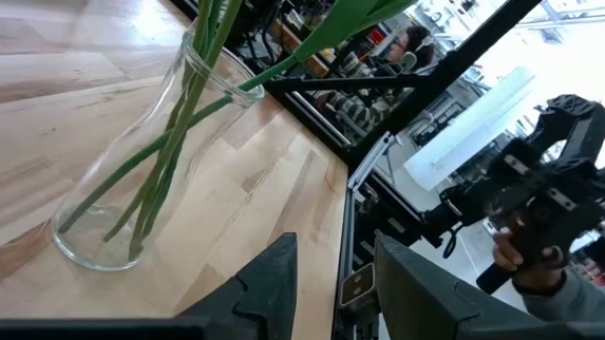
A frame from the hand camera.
Using the usual image convention with the origin at the top-left corner, which has a greater row index: the vase or the grey hoodie?
the grey hoodie
Would the grey hoodie be in the half of this photo touching the neighbouring image if the neighbour went on the left?
no
For a loop over y counting down from height-1 in top-left-origin pixel coordinates, which is reached first, the vase or the grey hoodie?
the grey hoodie
If the grey hoodie drifted to the left in the image and the vase didn't move, would the two get closer horizontally?
yes
Swinging the camera left or right: which one points it more at the vase?
left
